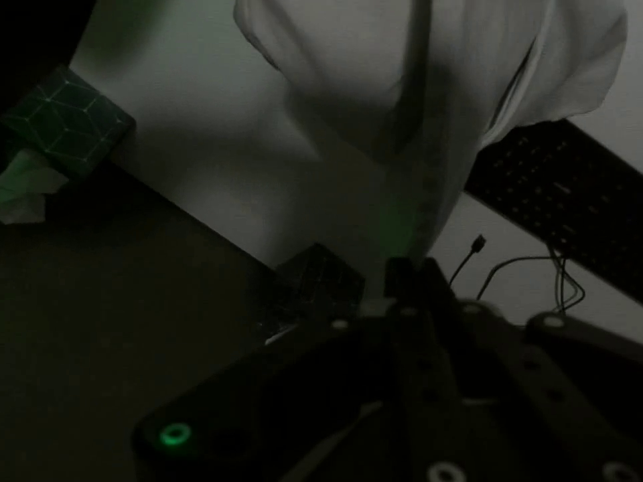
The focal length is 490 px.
| camera range to the surface at column 342, row 258 | 82.8 centimetres |
| the surface at column 171, row 238 camera depth | 75.4 centimetres |
| the surface at column 171, row 238 to the surface at column 355, row 169 dist | 30.3 centimetres |
